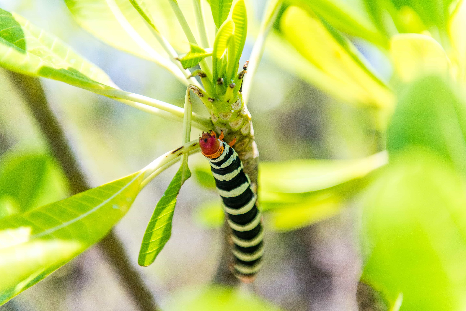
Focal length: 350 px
I want to know how far point (160, 5) is from the yellow-green leaf at (335, 57).
(A) 0.066 metres
(B) 0.135 metres
(C) 0.274 metres
B

How far off is the yellow-green leaf at (335, 57) from whoever took this picture?
(A) 0.064 metres
(B) 0.131 metres
(C) 0.268 metres
(D) 0.546 metres
C

closer one? point (93, 216) / point (123, 30)
(A) point (93, 216)
(B) point (123, 30)
A

Which is further off, point (160, 5) or point (35, 178)?
(A) point (160, 5)
(B) point (35, 178)
B

Estimate the distance that separates point (123, 30) and point (35, 178).
(A) 0.264 metres
(B) 0.182 metres
B

